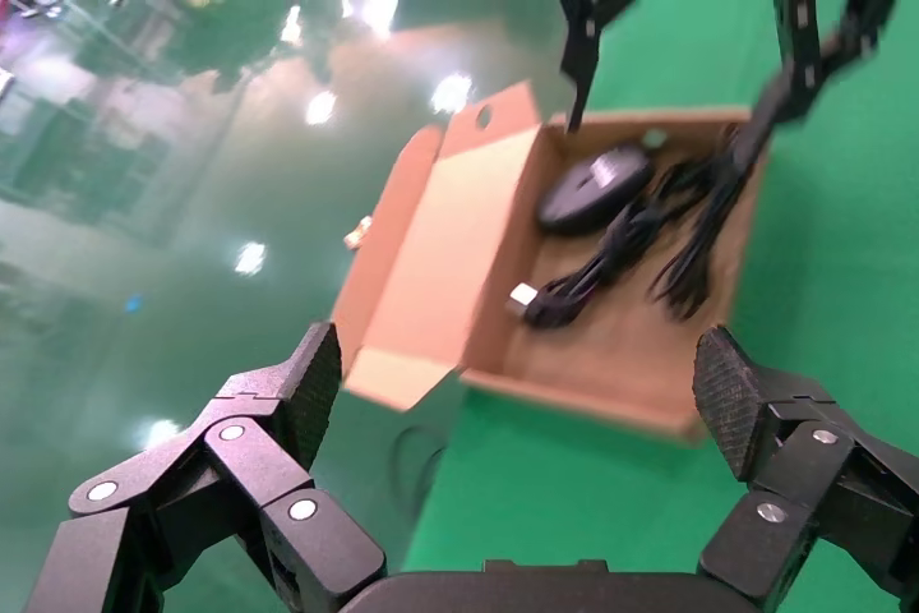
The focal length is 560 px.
[INFO] the mouse at <591, 187> length estimate: 4.0 inches.
[INFO] the mouse at <591, 187> camera depth: 18.1 inches.
